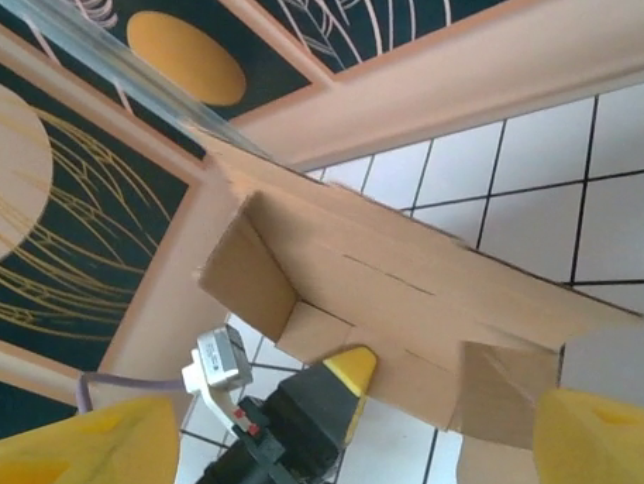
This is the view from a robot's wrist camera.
- proximity winner pixel (320, 261) vs pixel (468, 109): Pixel (320, 261)
- pixel (379, 356) depth (from camera): 15.5 inches
- pixel (155, 88) distance from lens: 32.3 inches
- pixel (113, 65) observed depth: 31.0 inches
- pixel (340, 251) or pixel (462, 181) farther away: Pixel (462, 181)
